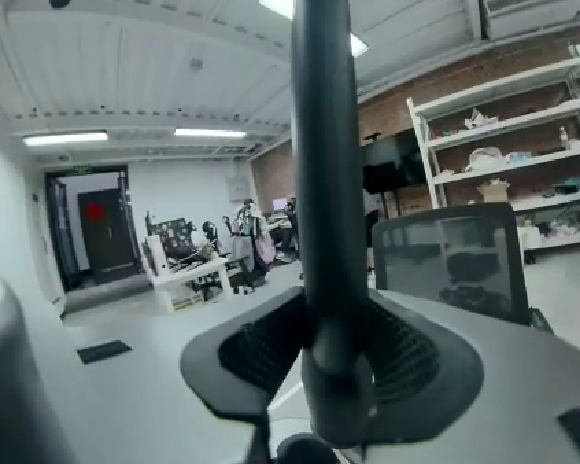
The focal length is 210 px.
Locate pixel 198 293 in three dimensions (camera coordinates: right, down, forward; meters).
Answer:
(-1.228, 0.826, 2.790)

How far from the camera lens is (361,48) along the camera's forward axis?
5.052 feet

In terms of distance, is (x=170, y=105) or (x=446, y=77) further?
(x=170, y=105)

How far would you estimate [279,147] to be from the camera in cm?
490.5

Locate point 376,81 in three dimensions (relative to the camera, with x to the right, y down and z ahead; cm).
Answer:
(129.1, -235.1, 253.3)

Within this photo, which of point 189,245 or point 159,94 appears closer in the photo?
point 189,245

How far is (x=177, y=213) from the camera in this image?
512.9cm

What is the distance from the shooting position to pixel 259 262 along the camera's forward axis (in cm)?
252.5

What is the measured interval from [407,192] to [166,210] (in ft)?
17.40

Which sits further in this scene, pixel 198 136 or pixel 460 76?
pixel 198 136

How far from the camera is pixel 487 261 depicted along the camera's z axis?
0.47 m

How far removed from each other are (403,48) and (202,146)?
16.078 feet

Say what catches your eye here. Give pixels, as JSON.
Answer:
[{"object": "black nozzle", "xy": [327, 135]}]

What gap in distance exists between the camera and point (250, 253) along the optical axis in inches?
94.70

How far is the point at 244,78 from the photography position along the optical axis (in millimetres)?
2525

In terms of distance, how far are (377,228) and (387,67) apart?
318.1cm

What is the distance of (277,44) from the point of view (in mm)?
1868

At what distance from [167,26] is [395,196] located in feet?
10.85
